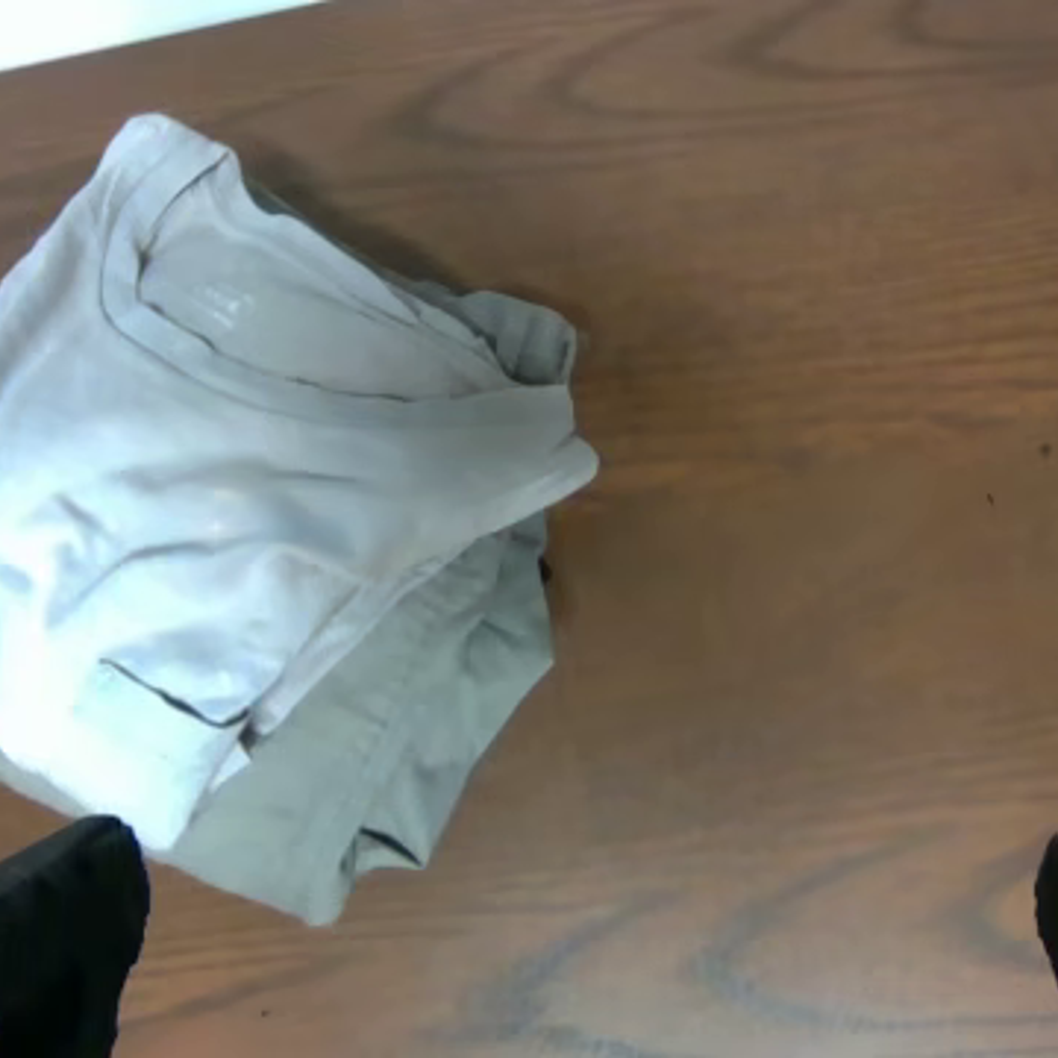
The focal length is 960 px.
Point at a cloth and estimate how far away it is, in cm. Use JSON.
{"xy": [151, 489], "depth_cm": 30.6}
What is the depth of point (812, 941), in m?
0.417
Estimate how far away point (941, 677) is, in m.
0.443
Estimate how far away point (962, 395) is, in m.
0.480
